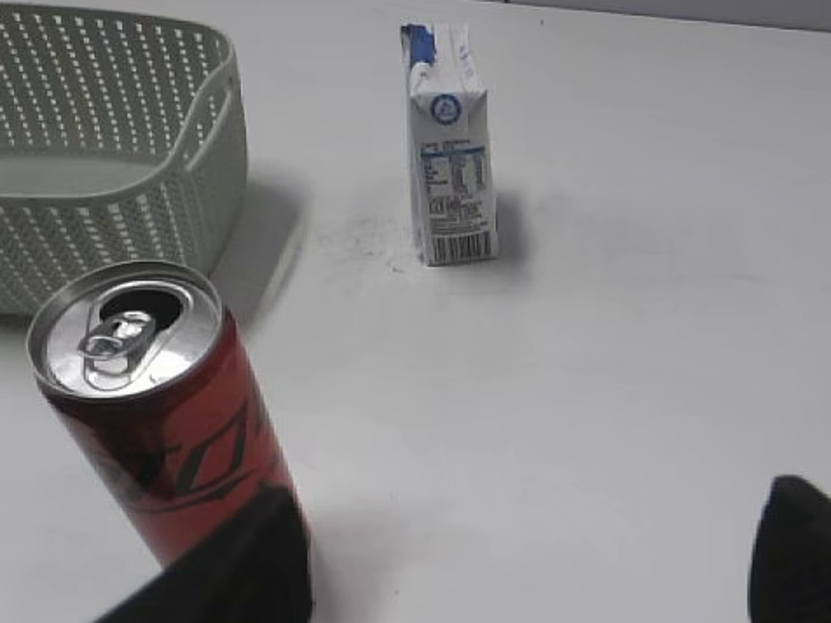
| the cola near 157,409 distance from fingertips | 18 cm |
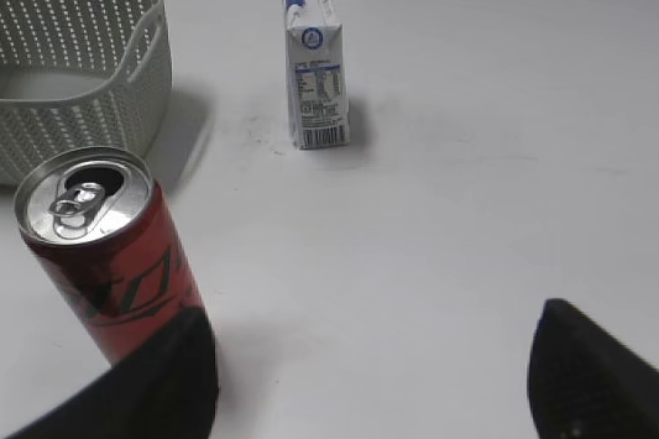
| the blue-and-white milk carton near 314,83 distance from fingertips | 34 cm |
